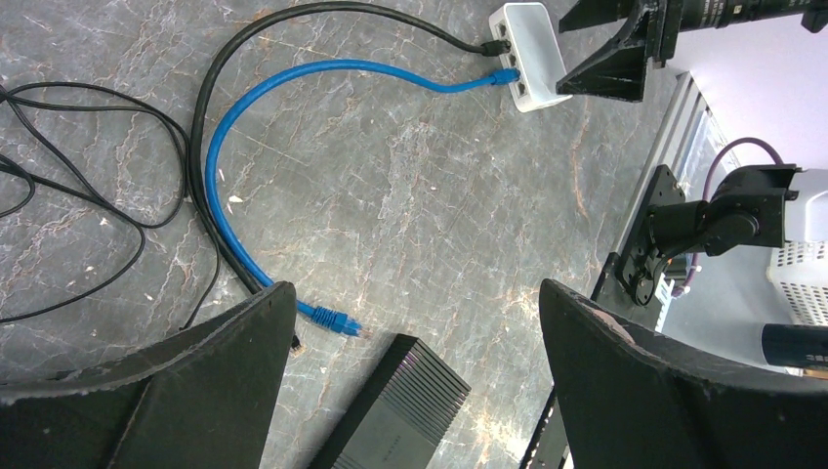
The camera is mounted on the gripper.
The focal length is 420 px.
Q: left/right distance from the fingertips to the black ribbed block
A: left by 0.018 m
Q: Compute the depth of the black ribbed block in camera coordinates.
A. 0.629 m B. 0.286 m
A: B
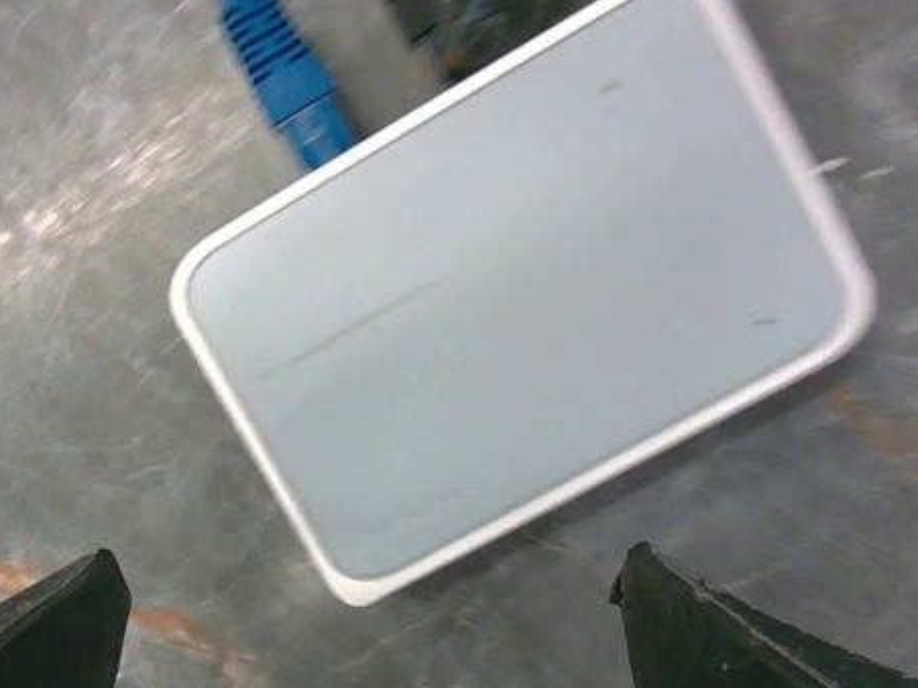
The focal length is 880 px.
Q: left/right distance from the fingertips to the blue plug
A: left by 0.015 m
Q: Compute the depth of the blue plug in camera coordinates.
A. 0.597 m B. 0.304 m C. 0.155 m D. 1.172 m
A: C
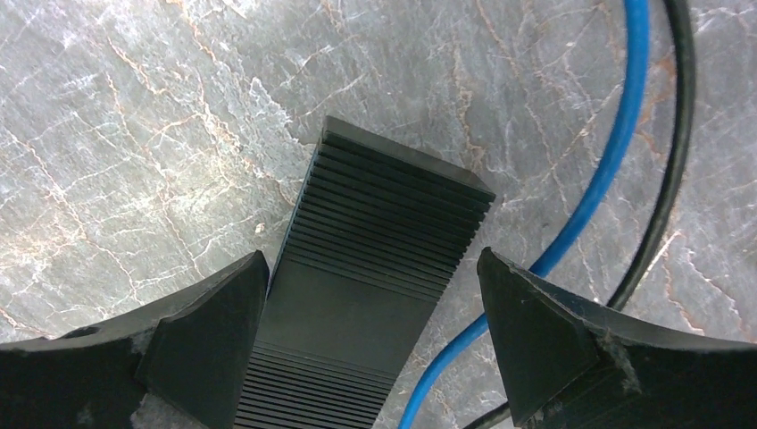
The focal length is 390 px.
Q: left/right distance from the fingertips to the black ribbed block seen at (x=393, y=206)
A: right by 0.007 m
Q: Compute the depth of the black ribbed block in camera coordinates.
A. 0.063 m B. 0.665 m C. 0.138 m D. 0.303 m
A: C
